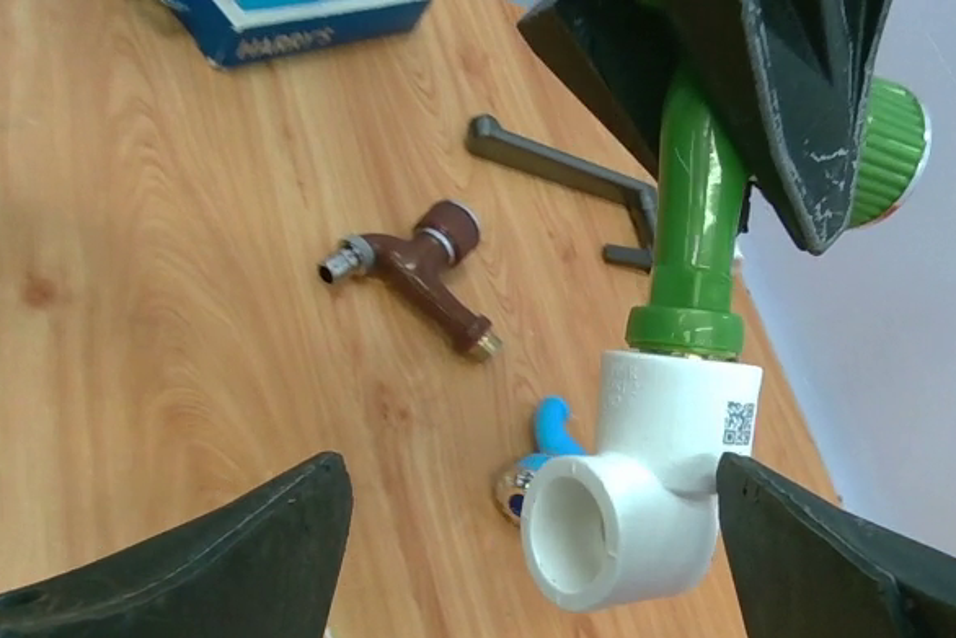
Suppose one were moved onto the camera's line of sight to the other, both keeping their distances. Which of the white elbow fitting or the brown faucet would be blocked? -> the brown faucet
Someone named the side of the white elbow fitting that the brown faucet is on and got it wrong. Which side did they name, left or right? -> right
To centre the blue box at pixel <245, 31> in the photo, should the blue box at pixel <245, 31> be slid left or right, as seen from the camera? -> right
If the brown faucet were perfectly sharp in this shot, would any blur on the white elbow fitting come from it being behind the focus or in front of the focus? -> in front of the focus
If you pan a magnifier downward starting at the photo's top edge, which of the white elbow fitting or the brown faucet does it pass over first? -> the brown faucet
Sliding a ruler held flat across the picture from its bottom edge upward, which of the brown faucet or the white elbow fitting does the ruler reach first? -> the white elbow fitting
